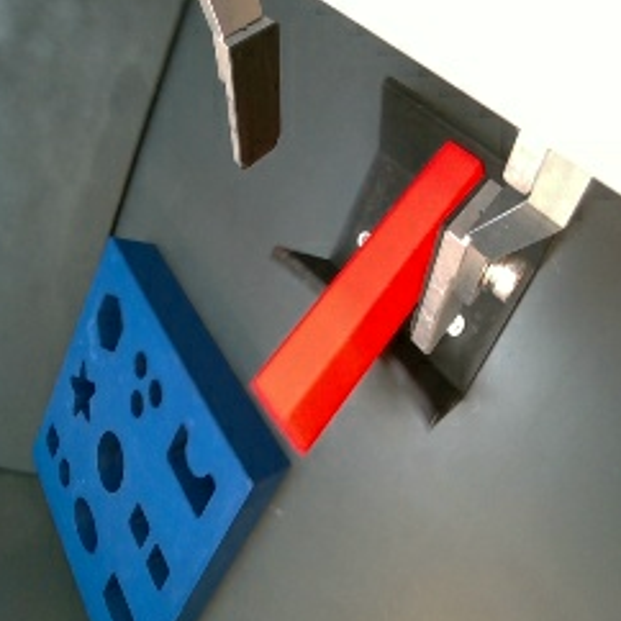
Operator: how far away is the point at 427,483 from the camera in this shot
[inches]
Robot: 11 in
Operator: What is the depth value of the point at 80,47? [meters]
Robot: 0.38 m
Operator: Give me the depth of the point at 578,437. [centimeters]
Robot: 23 cm
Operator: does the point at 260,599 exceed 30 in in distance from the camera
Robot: no
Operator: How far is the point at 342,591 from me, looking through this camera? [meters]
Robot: 0.30 m
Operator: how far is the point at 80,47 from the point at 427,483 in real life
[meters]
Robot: 0.43 m
